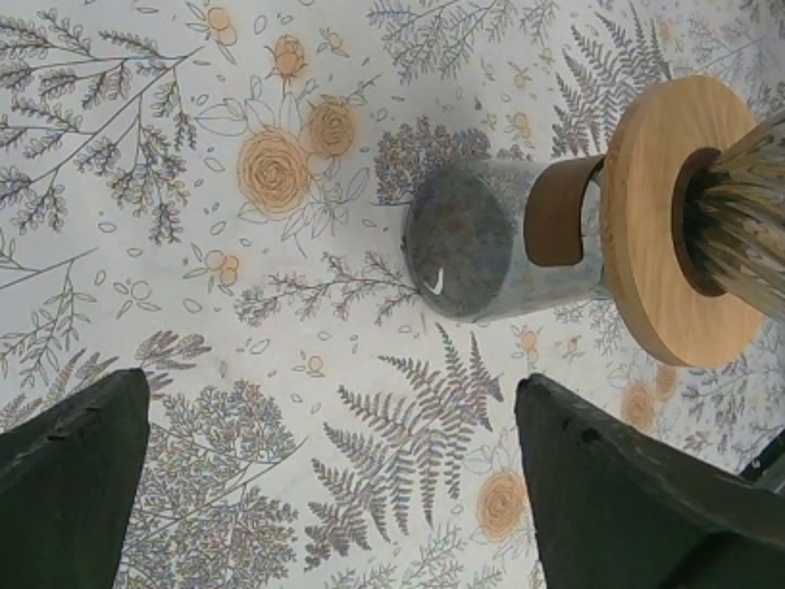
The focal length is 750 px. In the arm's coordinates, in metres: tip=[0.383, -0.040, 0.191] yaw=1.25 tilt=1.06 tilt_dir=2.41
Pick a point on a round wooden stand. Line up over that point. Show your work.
Round wooden stand: pixel (683, 326)
Spot straight below the gripper: (66, 362)
Gap right in the picture ≈ 0.195 m
Gap up in the picture ≈ 0.016 m
Picture right, in the arm's axes = (cos(yaw), sin(yaw)) = (cos(1.25), sin(1.25)) = (0.315, 0.949)
Picture up, in the arm's axes = (-sin(yaw), cos(yaw)) = (-0.949, 0.315)
Move = gap right * picture right + gap up * picture up = 0.195 * (0.315, 0.949) + 0.016 * (-0.949, 0.315) = (0.046, 0.190) m
Target = tip + move = (0.383, -0.040) + (0.046, 0.190) = (0.429, 0.150) m
Length of the move = sqrt(0.046^2 + 0.190^2) = 0.195 m
Already lined up (within 0.02 m)? 0.195 >= 0.02, so no
